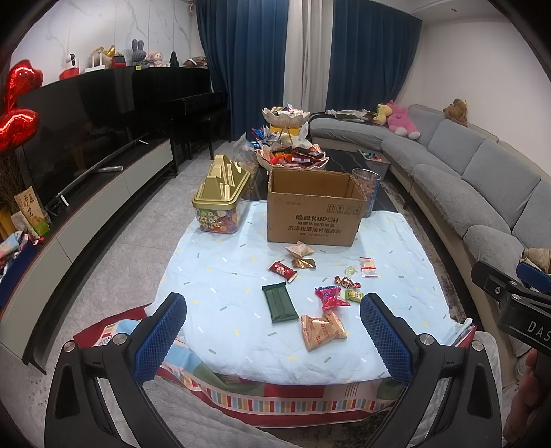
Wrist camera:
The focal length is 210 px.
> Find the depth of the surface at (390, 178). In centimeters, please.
Estimated at 189.5 centimeters.
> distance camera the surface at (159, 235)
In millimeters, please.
1193 millimeters.
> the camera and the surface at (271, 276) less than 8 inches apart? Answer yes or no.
no
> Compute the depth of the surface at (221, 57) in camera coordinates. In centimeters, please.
Looks like 198.6 centimeters.
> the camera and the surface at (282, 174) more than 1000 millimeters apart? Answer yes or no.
no
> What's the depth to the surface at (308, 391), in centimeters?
Approximately 37.1 centimeters.
